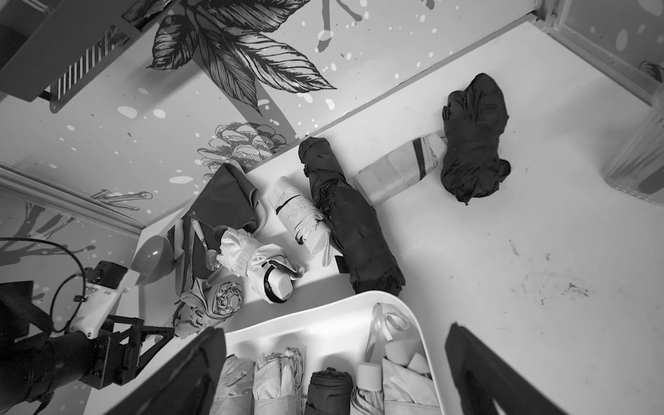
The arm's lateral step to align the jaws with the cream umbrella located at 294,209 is 0.07 m left.
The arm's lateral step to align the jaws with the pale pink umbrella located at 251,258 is 0.14 m left.
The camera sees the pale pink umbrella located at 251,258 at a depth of 0.40 m.
